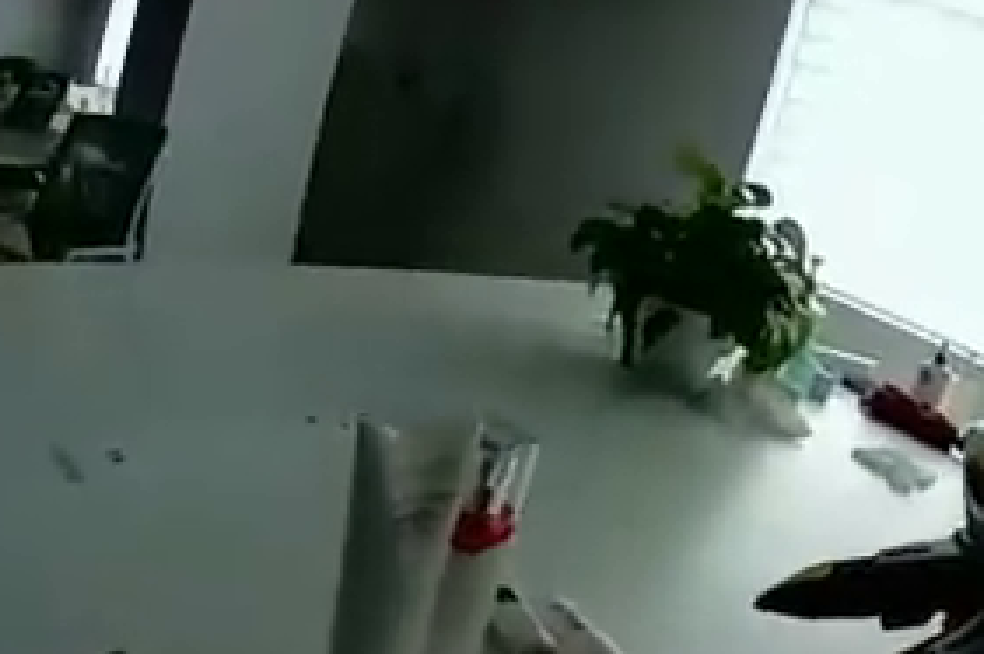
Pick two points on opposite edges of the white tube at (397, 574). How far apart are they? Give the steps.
Actual span: about 4.1 cm
Edge pixels: (339, 567), (437, 580)
Span in pixels = sqrt((437 - 339)^2 + (580 - 567)^2) = 99 px
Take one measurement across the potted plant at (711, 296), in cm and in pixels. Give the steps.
Actual span: about 32.2 cm
Edge pixels: (647, 203), (764, 373)
Span in pixels = sqrt((764 - 647)^2 + (373 - 203)^2) = 206 px
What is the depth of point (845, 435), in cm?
117.1
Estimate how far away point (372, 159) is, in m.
3.734
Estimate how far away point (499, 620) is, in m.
0.434
